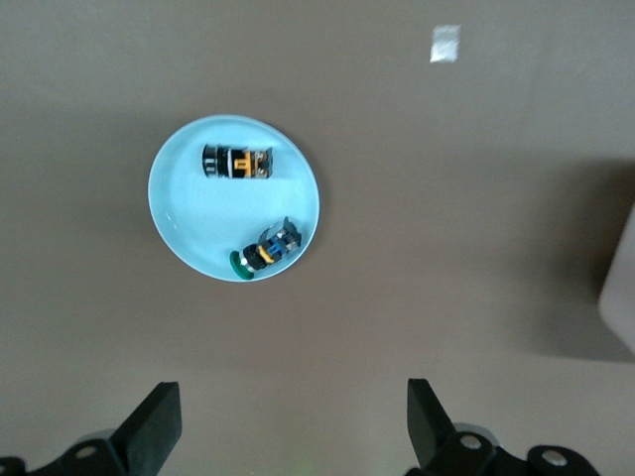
<question>600mm: is the light blue plate at (193, 212) farther than that from the camera?</question>
<answer>No.</answer>
<question>please estimate depth for the green cap at (240, 266)</question>
<answer>About 429mm.</answer>
<question>Tell me the distance between the camera and the orange switch at (237, 162).</question>
<answer>About 380mm.</answer>
<question>In this picture, how far from the camera is pixel (567, 297)?</question>
<answer>About 462mm.</answer>
<question>Pixel (317, 238) — depth?</question>
<answer>About 445mm.</answer>
<question>Which sits closer to the camera, pixel (269, 336) or pixel (453, 54), in this frame?</question>
<answer>Pixel (453, 54).</answer>
<question>Determine whether pixel (336, 285) is positioned at a distance of less than 1200mm from the camera.</question>
<answer>Yes.</answer>
<question>pixel (436, 68) further than 200mm from cam</question>
<answer>Yes.</answer>
